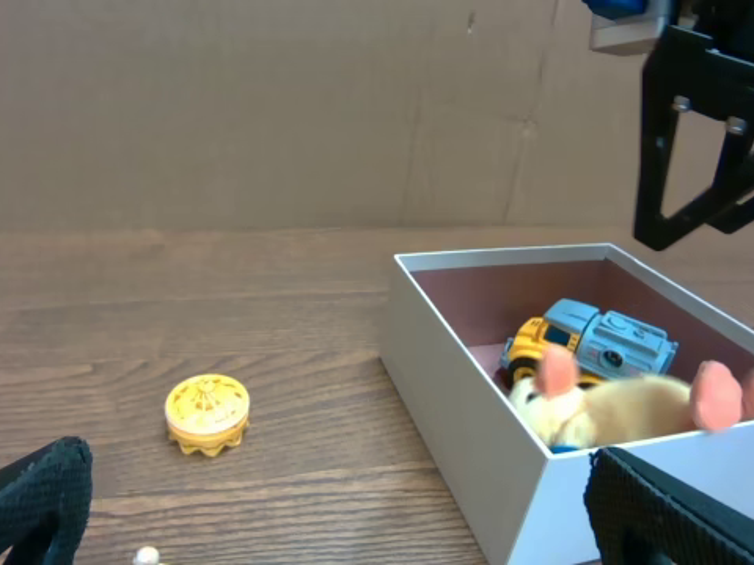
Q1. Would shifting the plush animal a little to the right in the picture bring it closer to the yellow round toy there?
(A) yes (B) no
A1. (B) no

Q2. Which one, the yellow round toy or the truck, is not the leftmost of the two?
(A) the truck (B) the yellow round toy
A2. (A) the truck

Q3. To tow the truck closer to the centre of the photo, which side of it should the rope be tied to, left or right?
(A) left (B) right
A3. (A) left

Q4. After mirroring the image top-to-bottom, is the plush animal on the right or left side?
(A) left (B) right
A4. (B) right

